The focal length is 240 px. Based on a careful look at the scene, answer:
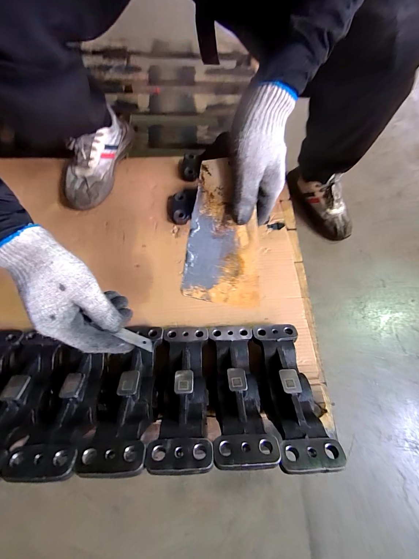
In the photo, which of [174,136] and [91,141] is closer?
[91,141]

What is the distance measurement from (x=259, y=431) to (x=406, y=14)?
53.5cm

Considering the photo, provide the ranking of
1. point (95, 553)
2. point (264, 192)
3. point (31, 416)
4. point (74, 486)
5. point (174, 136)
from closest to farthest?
point (264, 192) → point (31, 416) → point (95, 553) → point (74, 486) → point (174, 136)

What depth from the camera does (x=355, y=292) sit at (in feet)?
2.17

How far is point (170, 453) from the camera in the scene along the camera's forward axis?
0.30 m

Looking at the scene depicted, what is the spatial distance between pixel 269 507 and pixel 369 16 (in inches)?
30.91

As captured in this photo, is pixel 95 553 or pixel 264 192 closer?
pixel 264 192

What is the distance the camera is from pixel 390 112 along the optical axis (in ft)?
1.33

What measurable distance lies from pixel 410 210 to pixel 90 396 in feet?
3.35

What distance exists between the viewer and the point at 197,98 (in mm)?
728

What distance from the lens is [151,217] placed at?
0.56 m

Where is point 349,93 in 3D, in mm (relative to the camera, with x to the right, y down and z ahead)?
(199, -264, 347)

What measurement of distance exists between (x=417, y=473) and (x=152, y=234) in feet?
2.47

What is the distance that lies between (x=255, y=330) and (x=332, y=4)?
425mm

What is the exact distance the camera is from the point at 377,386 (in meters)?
0.57

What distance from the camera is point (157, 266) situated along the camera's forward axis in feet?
1.70

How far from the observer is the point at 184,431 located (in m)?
0.32

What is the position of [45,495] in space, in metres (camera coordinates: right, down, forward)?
(-0.312, 0.411, 0.465)

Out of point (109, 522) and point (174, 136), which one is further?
point (174, 136)

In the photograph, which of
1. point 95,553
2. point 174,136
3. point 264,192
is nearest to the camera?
point 264,192

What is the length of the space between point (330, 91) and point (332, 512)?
0.75 m

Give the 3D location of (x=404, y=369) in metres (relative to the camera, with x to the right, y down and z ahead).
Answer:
(0.474, 0.219, 0.592)

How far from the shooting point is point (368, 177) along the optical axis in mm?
788
